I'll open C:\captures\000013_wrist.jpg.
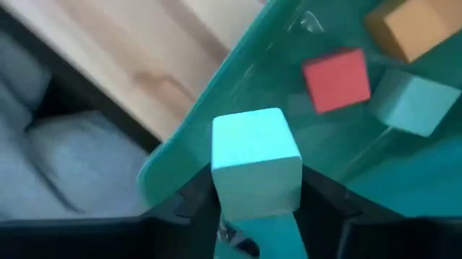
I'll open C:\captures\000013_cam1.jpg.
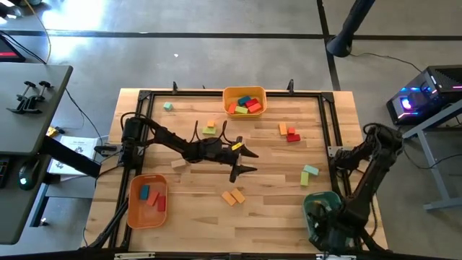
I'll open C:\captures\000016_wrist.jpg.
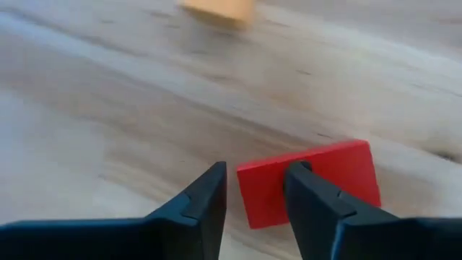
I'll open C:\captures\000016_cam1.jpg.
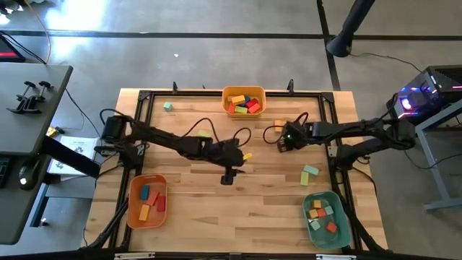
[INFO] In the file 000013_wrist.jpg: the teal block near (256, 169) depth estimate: 0.074 m
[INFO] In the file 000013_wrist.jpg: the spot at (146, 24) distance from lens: 0.158 m
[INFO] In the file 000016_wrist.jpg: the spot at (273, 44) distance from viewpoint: 0.113 m
